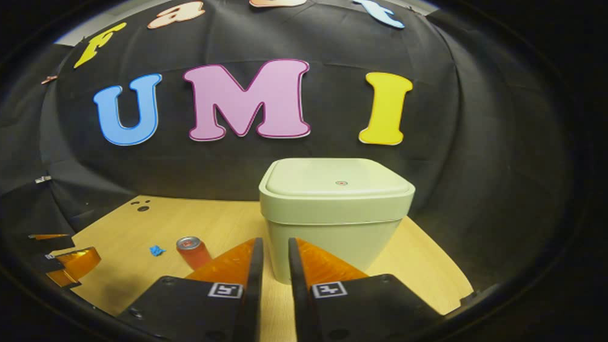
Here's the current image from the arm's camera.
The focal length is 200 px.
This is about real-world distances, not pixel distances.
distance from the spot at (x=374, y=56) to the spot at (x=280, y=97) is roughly 341mm
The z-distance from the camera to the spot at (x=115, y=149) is 468mm.
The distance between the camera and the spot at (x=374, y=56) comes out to 466mm.
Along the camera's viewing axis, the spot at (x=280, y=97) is 502mm out.
